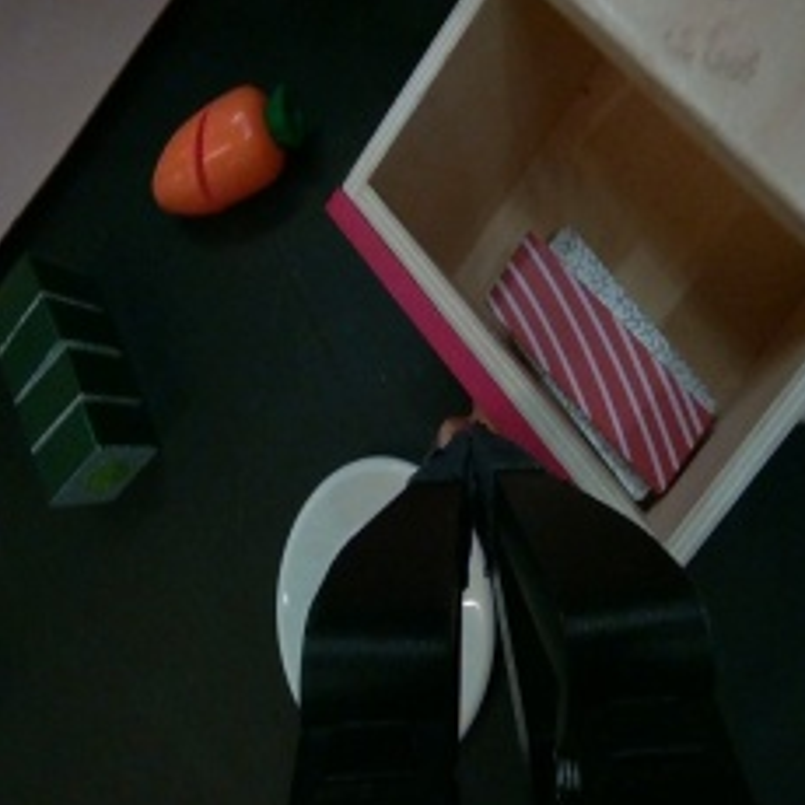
Depth-wise, the small toy carrot at (236, 145) or the drawer at (516, 124): which comes first? drawer
Estimate, in the real 3D scene, the distance from the drawer at (516, 124) to the plate at (355, 491). (Unit: cm) 13.2
How long is the small toy carrot at (236, 145) in reality? (Unit: cm) 7.7
